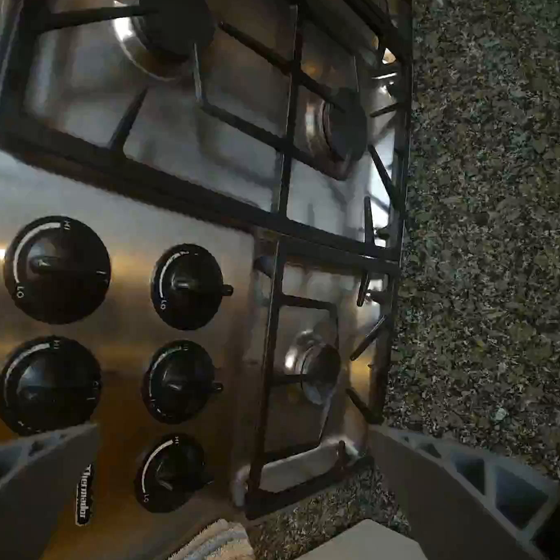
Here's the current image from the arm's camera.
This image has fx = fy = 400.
(1) What's the knob at pixel x=58, y=269's width (centimeters)?
Solution: 6.6 cm
(2) What distance separates the knob at pixel x=58, y=269 from the camera (centimeters)?
Solution: 23.8 cm
